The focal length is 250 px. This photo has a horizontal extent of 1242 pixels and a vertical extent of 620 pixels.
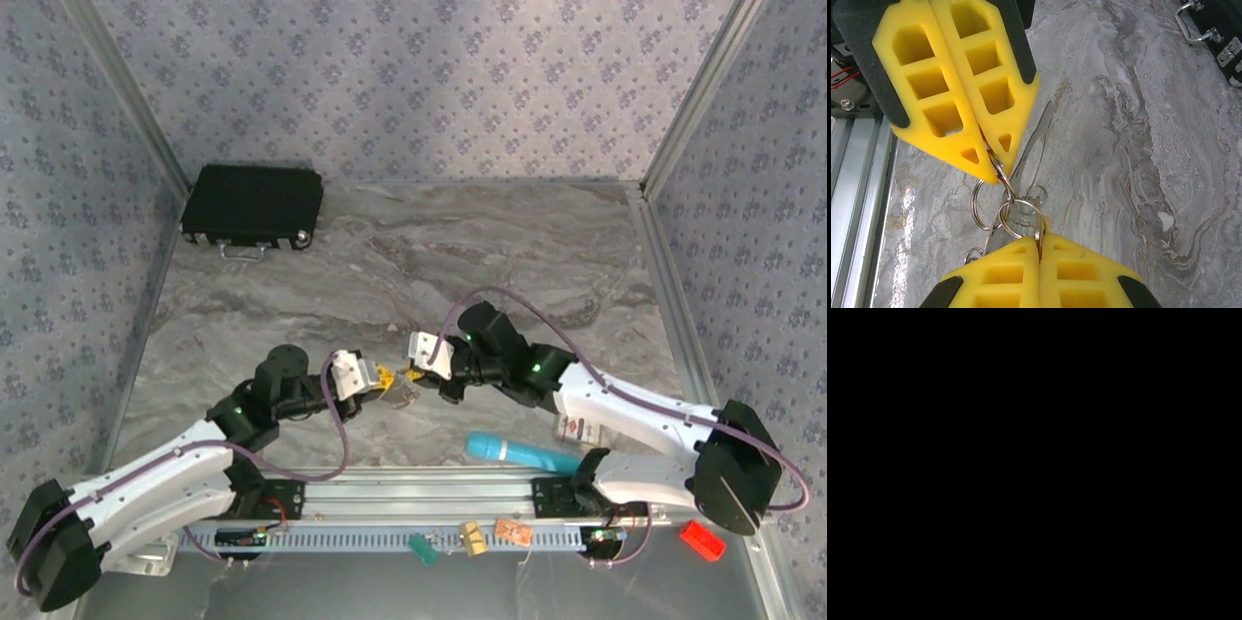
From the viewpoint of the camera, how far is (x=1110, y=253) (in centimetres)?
25.2

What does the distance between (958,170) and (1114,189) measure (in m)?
0.175

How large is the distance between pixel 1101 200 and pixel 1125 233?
0.141 ft

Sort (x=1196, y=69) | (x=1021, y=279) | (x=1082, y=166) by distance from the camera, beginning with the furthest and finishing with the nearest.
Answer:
(x=1196, y=69), (x=1082, y=166), (x=1021, y=279)

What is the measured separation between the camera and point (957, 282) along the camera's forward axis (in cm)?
6.2

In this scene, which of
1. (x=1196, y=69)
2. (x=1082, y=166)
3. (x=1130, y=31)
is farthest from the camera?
(x=1130, y=31)

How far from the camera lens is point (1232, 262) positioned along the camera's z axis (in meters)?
0.264

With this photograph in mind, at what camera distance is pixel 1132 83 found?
38.3 cm

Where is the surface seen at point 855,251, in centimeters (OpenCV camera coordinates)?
(-16.4, 8.8, 22.4)

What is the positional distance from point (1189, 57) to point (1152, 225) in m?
0.330

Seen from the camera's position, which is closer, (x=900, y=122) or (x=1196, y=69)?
(x=900, y=122)

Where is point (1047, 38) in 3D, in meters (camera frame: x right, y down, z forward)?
(0.017, -0.191, 0.410)

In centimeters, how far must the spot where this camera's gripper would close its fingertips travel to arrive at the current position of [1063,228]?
17.2

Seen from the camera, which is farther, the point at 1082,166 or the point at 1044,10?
the point at 1044,10

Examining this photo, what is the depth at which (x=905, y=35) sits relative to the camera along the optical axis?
7.6cm

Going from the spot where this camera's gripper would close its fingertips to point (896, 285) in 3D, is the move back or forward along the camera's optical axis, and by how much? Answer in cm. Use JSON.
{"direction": "forward", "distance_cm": 12.0}

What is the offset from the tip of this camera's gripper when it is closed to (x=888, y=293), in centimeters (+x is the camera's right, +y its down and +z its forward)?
(-12.7, 8.3, 11.6)

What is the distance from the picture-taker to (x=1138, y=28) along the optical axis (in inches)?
18.11

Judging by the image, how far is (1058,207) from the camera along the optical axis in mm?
269

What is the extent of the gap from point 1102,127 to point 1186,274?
18.7cm

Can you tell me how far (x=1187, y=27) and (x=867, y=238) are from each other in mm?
591

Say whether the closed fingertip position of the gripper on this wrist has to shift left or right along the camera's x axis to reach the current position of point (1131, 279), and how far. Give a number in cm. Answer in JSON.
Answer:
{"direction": "right", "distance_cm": 2.2}

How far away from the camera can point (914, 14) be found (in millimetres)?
74

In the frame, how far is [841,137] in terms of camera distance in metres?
0.276

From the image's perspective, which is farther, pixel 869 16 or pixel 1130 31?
pixel 1130 31

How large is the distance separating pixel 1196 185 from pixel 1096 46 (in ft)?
0.866

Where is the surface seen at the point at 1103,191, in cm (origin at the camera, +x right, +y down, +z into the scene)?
(7.5, 4.3, 28.5)
